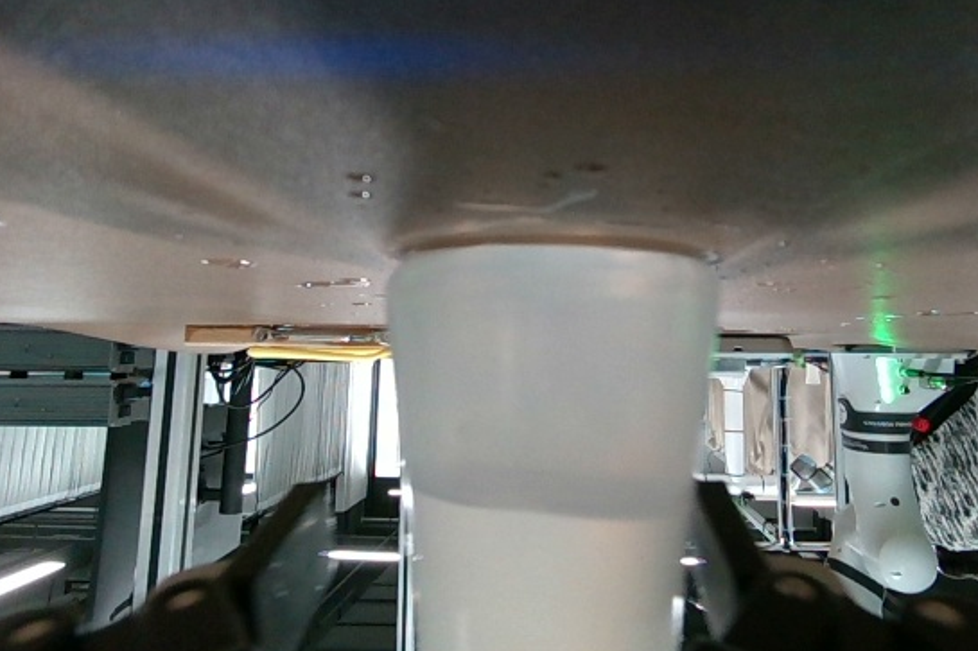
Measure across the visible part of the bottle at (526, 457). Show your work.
Actual size ≈ 5.4 cm
Edges: (402, 457), (695, 457)
Size in the image = 695 − 402 = 293 px
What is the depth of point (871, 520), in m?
1.158
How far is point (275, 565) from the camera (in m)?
0.124
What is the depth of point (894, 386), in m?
1.188
